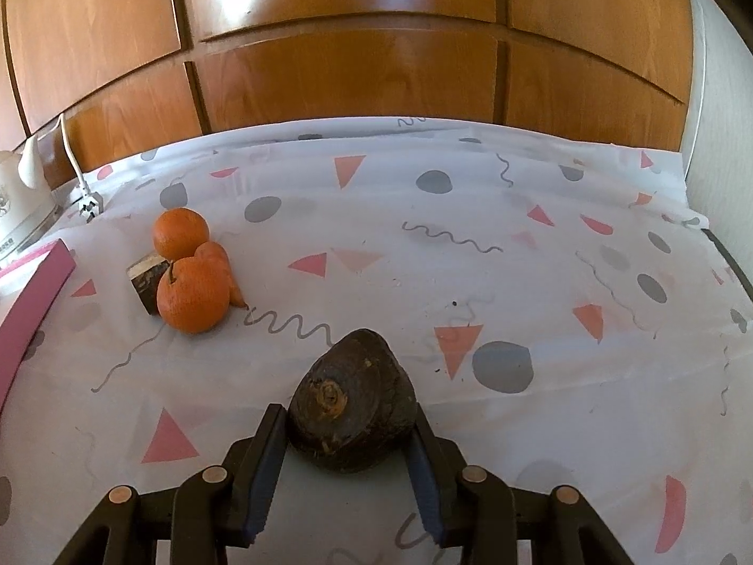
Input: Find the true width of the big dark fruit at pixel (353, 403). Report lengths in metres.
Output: 0.045 m
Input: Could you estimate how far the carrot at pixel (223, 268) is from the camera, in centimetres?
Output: 16.4 cm
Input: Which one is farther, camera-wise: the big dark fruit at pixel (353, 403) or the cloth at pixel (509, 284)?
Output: the cloth
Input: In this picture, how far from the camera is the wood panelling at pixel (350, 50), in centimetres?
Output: 27.9 cm
